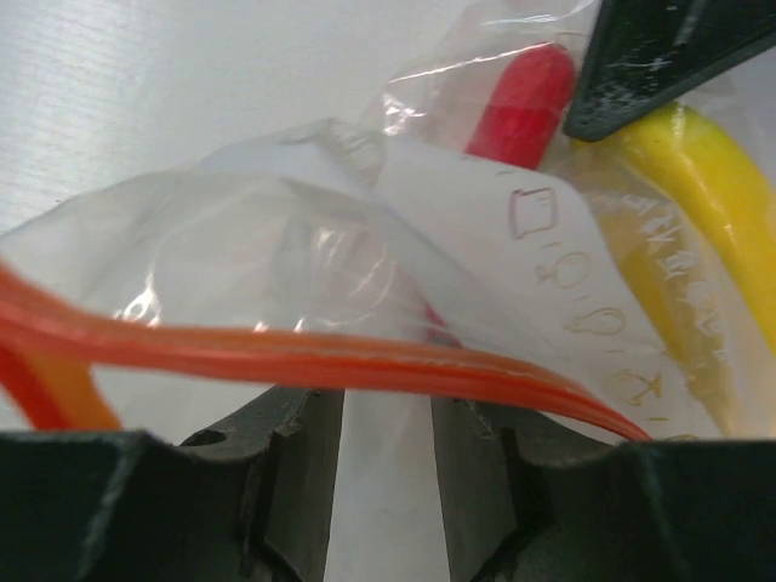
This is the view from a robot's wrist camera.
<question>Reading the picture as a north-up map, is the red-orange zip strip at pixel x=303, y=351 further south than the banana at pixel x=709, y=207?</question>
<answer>Yes.</answer>
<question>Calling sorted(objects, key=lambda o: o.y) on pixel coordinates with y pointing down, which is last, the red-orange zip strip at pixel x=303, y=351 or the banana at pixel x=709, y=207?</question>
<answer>The red-orange zip strip.</answer>
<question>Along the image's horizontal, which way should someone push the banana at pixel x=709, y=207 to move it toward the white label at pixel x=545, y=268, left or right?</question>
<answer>Left.</answer>
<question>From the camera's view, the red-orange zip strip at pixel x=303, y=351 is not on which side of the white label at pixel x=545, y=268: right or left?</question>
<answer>Right.</answer>
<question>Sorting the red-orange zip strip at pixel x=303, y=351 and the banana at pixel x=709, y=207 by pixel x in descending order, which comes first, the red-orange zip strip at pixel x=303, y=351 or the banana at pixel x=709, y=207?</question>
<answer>The banana.</answer>
